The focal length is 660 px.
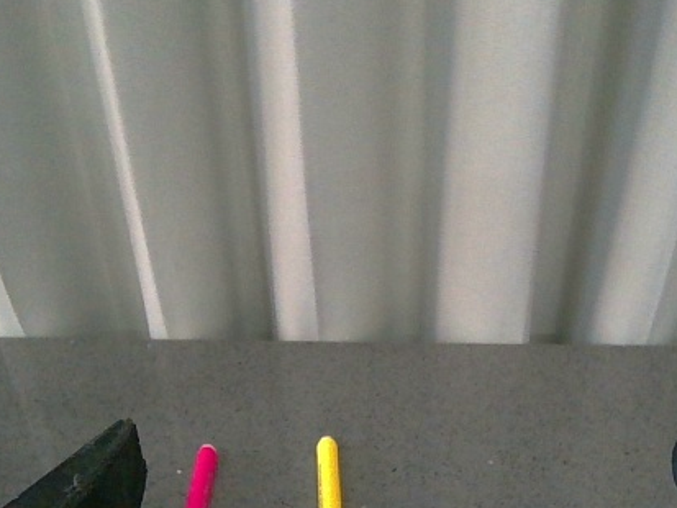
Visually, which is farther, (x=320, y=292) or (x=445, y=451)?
(x=320, y=292)

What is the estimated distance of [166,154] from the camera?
587 millimetres

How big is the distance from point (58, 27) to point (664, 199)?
541 mm

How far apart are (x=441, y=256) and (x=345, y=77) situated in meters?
0.19

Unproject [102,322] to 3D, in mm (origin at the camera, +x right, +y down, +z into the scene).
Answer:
(-259, 75, 714)

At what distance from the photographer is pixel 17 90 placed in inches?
22.78

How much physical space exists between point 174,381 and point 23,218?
21.1 cm

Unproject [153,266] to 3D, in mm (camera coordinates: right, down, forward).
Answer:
(-177, 12, 625)

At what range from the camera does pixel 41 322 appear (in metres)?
0.68

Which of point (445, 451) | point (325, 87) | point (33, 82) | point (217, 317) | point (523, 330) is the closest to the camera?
point (445, 451)

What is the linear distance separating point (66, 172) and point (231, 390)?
264 millimetres

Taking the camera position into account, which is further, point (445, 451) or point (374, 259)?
point (374, 259)

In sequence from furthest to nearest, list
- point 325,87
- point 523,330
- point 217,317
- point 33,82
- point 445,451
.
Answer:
point 217,317 > point 523,330 > point 33,82 > point 325,87 > point 445,451

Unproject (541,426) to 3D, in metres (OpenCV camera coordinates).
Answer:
(0.167, 0.142, 0.526)

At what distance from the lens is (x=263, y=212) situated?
622mm

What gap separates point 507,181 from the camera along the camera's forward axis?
0.56 metres

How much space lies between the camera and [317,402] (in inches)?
22.31

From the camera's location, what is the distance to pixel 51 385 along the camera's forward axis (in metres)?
0.60

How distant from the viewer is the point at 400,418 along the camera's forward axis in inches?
21.32

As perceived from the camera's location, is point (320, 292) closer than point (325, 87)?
No

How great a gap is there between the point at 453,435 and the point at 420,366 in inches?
4.10

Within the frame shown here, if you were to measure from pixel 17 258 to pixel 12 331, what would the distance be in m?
0.09

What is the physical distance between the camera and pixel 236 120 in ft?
1.97
